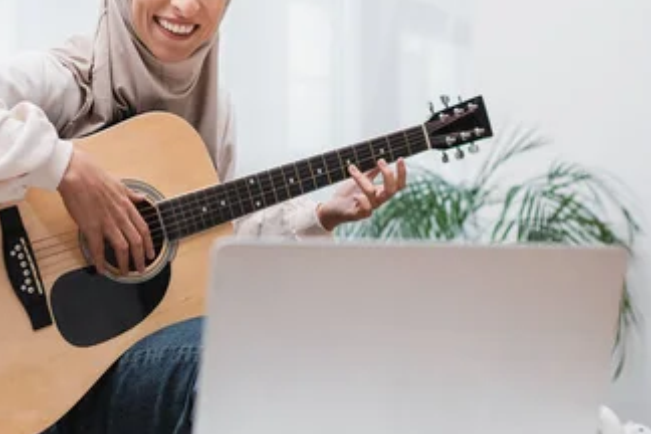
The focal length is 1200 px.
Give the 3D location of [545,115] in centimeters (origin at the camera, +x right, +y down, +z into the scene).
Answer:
(54, -25, 297)

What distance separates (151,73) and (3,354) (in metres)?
0.52

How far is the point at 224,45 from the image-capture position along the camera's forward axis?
3045 millimetres

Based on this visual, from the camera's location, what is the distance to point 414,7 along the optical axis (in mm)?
3326

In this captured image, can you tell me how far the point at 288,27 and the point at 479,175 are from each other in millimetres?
638

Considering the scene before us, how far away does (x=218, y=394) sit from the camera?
0.66 metres

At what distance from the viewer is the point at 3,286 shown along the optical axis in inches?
54.6

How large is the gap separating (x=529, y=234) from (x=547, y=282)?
204cm

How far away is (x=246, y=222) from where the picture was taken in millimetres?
1765

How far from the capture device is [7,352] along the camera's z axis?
137 cm

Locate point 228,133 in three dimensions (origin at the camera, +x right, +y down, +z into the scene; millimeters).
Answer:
(-148, -127, 1809)

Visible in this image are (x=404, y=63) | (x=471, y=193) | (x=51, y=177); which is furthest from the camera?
(x=404, y=63)

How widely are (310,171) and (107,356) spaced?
1.22ft

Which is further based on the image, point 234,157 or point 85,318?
point 234,157

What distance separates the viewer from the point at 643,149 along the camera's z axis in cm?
282

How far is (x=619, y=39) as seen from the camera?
113 inches

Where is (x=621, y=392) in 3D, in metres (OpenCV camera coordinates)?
(0.69, 0.41, 2.83)

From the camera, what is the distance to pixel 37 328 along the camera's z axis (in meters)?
1.39

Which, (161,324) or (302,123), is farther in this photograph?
(302,123)

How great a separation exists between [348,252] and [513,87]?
2420mm

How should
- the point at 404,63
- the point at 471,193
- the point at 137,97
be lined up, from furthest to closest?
1. the point at 404,63
2. the point at 471,193
3. the point at 137,97

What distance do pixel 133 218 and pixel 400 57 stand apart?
1.98m
